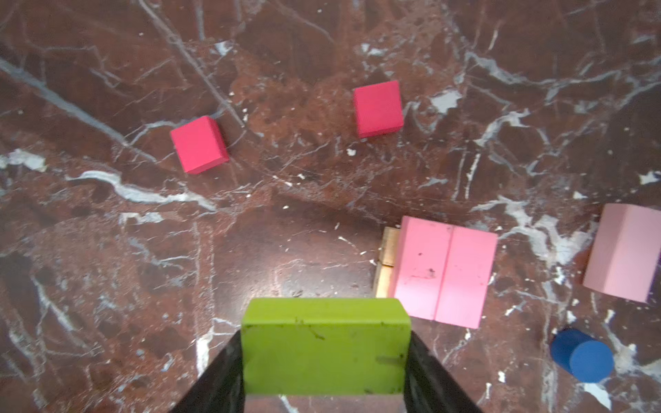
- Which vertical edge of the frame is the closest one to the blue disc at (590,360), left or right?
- right
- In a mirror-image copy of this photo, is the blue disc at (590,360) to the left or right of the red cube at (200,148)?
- left
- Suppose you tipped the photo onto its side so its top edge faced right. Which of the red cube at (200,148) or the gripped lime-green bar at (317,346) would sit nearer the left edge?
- the gripped lime-green bar
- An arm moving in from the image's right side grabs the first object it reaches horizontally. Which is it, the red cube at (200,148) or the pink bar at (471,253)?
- the pink bar
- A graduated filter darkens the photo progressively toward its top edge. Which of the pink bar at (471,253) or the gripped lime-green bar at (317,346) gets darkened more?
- the pink bar
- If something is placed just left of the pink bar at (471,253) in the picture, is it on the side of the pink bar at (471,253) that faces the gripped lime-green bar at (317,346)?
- yes
